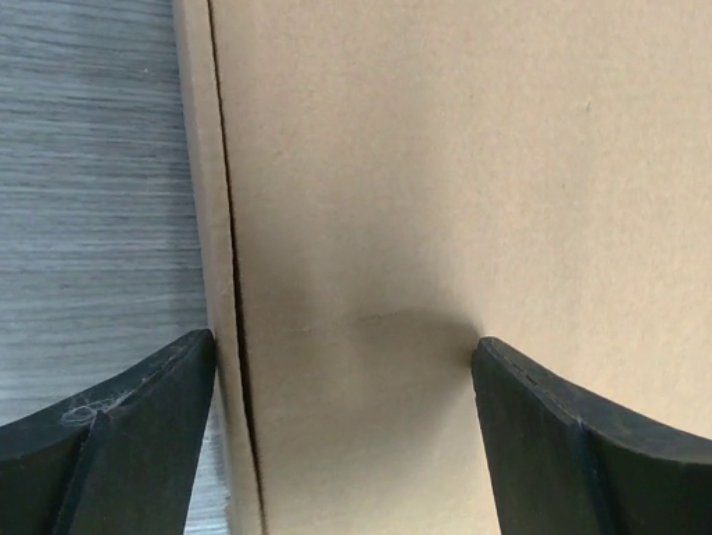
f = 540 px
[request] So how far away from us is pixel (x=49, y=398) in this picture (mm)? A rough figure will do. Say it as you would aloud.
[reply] One hundred seventy-five millimetres.
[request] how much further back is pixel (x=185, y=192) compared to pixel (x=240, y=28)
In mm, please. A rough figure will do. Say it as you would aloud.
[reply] Forty-eight millimetres.
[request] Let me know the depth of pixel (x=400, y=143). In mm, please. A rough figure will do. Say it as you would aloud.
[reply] One hundred forty-nine millimetres.
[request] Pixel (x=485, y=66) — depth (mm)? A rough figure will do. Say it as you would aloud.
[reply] One hundred fifty-four millimetres.
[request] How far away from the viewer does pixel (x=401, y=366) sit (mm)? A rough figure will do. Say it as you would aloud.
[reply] One hundred fifty-five millimetres.
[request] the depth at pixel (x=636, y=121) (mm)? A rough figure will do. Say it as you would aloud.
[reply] One hundred seventy millimetres.
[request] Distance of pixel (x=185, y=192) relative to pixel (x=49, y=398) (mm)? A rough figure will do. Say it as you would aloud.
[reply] Eighty-one millimetres.
